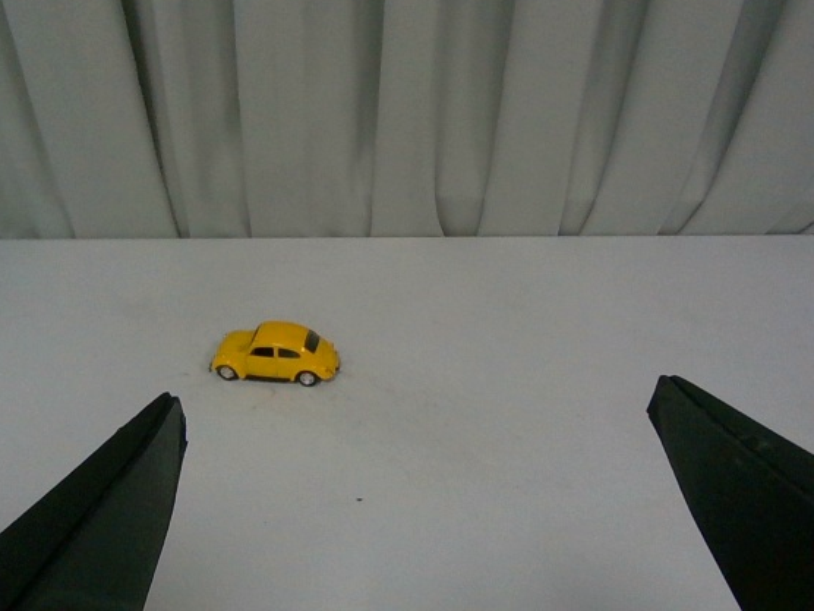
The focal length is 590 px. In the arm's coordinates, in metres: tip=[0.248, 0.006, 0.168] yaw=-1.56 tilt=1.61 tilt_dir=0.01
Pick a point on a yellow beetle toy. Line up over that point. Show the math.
Yellow beetle toy: at (277, 355)
Spot straight below the gripper: below the picture
Gap right in the picture ≈ -0.067 m
Gap up in the picture ≈ 0.298 m
Picture right, in the arm's axes = (cos(yaw), sin(yaw)) = (cos(-1.56), sin(-1.56)) = (0.011, -1.000)
Picture up, in the arm's axes = (-sin(yaw), cos(yaw)) = (1.000, 0.011)
Move = gap right * picture right + gap up * picture up = -0.067 * (0.011, -1.000) + 0.298 * (1.000, 0.011) = (0.297, 0.070) m
Goal = tip + move = (0.248, 0.006) + (0.297, 0.070) = (0.545, 0.076) m
Length of the move = sqrt(0.297^2 + 0.070^2) = 0.305 m
Lined up before the move (within 0.02 m)? 0.305 >= 0.02, so no
